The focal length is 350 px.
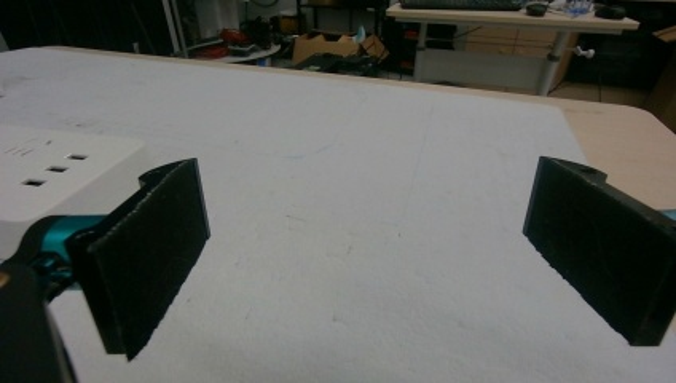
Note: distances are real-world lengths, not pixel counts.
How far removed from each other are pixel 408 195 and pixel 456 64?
1.674 metres

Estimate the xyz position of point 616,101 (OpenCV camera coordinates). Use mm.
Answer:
(1662, -535, 2051)

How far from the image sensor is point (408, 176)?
0.246 m

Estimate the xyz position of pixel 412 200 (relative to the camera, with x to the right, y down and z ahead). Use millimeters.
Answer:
(48, 6, 222)

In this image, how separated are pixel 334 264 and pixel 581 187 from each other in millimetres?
120

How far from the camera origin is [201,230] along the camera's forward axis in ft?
0.302

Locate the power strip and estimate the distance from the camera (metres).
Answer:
(48, 181), 0.183 metres

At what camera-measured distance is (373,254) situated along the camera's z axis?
18.1 centimetres

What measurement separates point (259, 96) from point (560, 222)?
0.345 meters

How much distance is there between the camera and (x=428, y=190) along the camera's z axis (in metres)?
0.231

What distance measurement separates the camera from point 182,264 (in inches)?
3.21

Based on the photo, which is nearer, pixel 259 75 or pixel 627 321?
pixel 627 321

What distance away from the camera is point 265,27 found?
8.858 feet

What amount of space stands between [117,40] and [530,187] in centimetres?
219.1

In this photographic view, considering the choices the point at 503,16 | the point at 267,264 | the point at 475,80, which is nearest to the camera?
the point at 267,264

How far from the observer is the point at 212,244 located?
0.612 feet

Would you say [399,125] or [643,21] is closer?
[399,125]

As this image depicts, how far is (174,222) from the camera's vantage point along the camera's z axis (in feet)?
0.257
